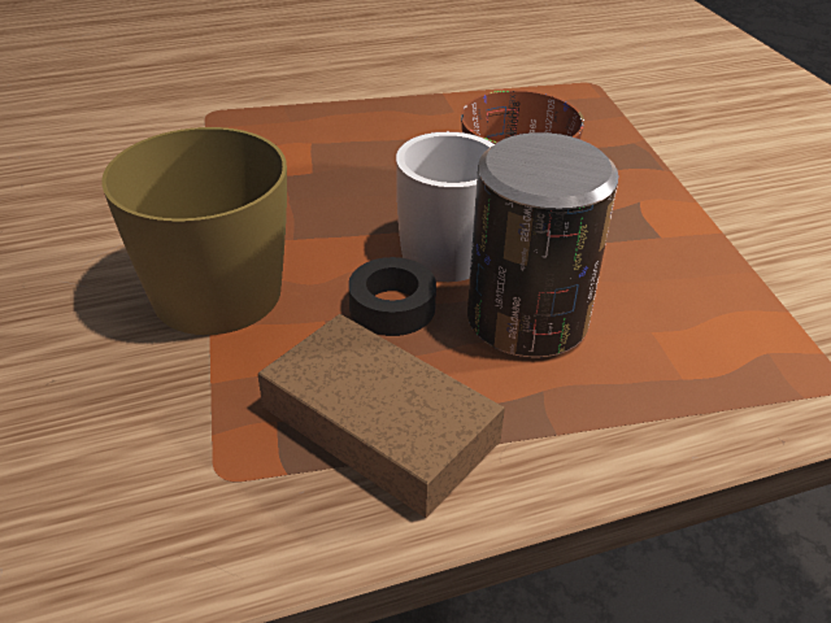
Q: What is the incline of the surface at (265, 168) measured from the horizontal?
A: 84°
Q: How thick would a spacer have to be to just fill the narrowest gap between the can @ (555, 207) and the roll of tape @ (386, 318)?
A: 0.8in
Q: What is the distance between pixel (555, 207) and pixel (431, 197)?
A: 4.0in
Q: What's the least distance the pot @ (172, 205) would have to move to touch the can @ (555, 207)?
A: 4.2in
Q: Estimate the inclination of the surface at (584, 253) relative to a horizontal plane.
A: 90°
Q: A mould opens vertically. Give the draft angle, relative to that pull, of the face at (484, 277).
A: 0°
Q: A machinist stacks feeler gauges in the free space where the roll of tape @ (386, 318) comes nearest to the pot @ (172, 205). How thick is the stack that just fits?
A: 1.6in
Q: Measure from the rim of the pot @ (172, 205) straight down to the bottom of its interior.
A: 3.3in
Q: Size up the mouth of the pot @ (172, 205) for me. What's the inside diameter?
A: 3.8in
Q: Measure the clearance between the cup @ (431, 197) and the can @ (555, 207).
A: 0.5in
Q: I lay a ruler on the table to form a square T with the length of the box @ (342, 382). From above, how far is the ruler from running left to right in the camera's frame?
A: 52°
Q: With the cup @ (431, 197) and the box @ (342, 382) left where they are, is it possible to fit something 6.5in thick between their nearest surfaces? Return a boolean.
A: false
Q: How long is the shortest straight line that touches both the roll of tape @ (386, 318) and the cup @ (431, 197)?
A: 0.3in
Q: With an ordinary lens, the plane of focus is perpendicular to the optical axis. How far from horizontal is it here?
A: 50°
